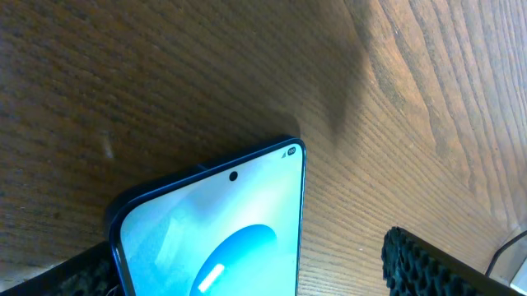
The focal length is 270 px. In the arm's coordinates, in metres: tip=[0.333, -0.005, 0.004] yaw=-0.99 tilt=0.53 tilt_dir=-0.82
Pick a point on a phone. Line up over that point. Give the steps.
Phone: pixel (203, 225)
Going straight down, the gripper lands at: (248, 225)
Offset right in the image ≈ -0.018 m
Offset up in the image ≈ 0.007 m
Image right, in the arm's axes = (cos(yaw), sin(yaw)) = (cos(-0.99), sin(-0.99)) = (0.549, -0.836)
Image up, in the arm's axes = (-sin(yaw), cos(yaw)) = (0.836, 0.549)
Move = offset right × image right + offset up × image up = -0.018 × (0.549, -0.836) + 0.007 × (0.836, 0.549) = (-0.004, 0.019) m
Goal = tip + move = (0.333, -0.005) + (-0.004, 0.019) = (0.329, 0.014) m
Length of the move = √((-0.004)² + 0.019²) = 0.019 m
Lined up to begin with (within 0.02 m)? 0.019 < 0.02, so yes
